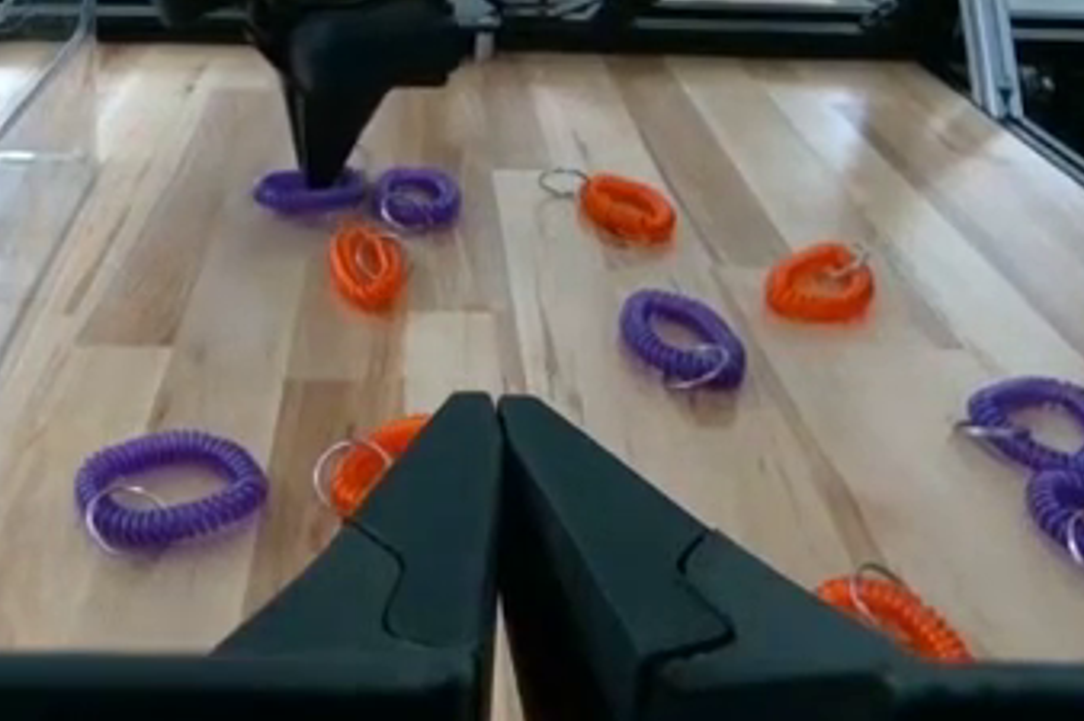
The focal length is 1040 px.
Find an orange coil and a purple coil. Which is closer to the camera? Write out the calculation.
Orange coil: at (816, 290), depth ≈ 42.5 cm
Purple coil: at (139, 530), depth ≈ 29.3 cm
Comparison: 29.3 < 42.5
Closer to the camera: purple coil
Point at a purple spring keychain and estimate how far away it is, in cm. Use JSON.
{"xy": [710, 366], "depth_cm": 37.4}
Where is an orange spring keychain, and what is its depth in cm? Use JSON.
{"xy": [338, 479], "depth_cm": 31.8}
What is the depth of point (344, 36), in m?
0.404
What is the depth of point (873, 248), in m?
0.473
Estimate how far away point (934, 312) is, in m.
0.422
